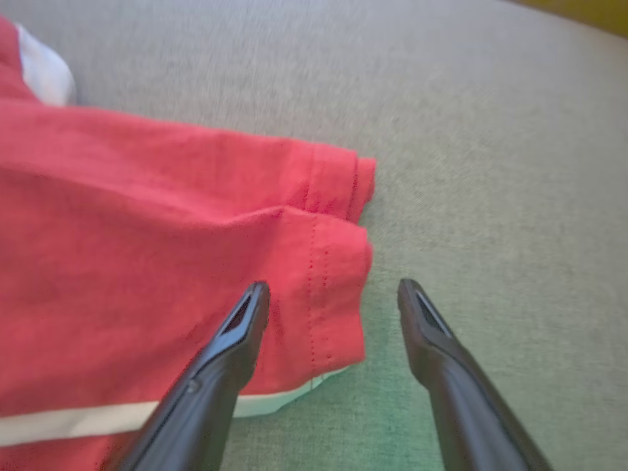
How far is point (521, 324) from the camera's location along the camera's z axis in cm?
13.5

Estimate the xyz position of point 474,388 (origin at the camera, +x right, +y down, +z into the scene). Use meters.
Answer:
(0.034, 0.033, 0.065)

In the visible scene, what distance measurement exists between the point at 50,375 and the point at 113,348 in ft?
0.06

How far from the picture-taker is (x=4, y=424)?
0.289ft

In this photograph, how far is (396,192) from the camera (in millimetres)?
155

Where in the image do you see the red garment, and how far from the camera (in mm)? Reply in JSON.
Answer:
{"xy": [104, 248], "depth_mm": 102}

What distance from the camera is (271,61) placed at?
7.34 inches

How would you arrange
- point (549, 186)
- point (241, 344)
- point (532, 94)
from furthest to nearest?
point (532, 94) > point (549, 186) > point (241, 344)

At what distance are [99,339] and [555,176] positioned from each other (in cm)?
22.3

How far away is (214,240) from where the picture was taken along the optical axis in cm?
10.9

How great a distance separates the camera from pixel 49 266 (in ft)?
0.32

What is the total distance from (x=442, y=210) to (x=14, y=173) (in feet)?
0.53

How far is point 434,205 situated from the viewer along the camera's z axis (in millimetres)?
155

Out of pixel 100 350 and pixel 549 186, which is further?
pixel 549 186

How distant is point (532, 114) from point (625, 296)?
11.6cm

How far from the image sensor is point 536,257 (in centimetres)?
15.0

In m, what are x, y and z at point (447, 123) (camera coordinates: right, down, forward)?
(0.074, -0.062, 0.180)

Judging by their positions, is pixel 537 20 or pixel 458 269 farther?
pixel 537 20
